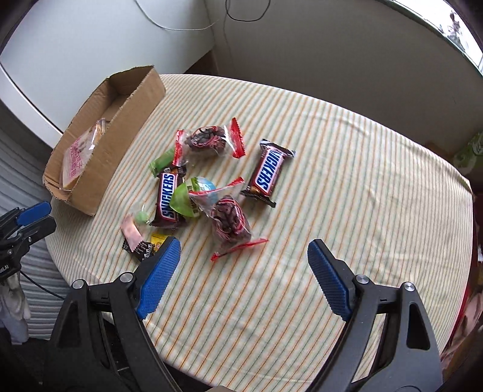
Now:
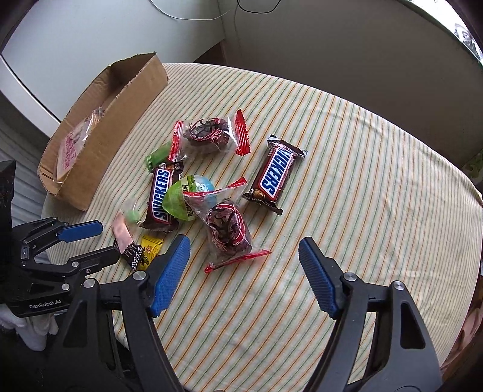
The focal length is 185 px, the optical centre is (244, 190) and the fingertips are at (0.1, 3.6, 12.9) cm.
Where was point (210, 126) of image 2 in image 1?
[209, 133]
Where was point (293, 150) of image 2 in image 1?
[282, 151]
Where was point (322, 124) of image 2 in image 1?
[308, 127]
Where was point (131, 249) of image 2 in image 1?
[141, 246]
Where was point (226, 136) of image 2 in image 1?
[223, 141]
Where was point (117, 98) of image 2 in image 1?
[121, 110]
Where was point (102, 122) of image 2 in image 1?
[108, 132]
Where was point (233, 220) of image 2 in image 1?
[234, 212]
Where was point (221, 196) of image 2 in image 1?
[222, 193]
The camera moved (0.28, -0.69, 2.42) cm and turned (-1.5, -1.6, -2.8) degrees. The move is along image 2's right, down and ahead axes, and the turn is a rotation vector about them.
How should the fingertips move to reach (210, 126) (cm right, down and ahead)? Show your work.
Same point in image 1: (209, 133)
Lens distortion: small
With the camera's turn undone = (209, 133) rotated by (1.5, 1.6, 2.8) degrees = (217, 126)
Parallax in x = 217 - 210 = 7 px, too small to triangulate
Depth ~ 16.8 cm
Right of the camera ~ -3.2 cm
Down from the camera ~ -6.1 cm
From the fingertips = (right, down, depth) - fingertips = (-3.2, -6.1, 16.8) - (0.1, 3.6, 12.9) = (-3.3, -9.7, 3.9) cm
Is that point where the fingertips would close? no
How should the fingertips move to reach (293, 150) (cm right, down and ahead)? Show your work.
Same point in image 1: (282, 151)
Lens distortion: small
With the camera's turn undone = (282, 151) rotated by (1.5, 1.6, 2.8) degrees = (290, 148)
Parallax in x = 290 - 293 = -3 px, too small to triangulate
Depth ~ 17.0 cm
Right of the camera ~ 4.7 cm
Down from the camera ~ -3.8 cm
From the fingertips = (right, down, depth) - fingertips = (4.7, -3.8, 17.0) - (0.1, 3.6, 12.9) = (4.6, -7.4, 4.1) cm
Is that point where the fingertips would close? no
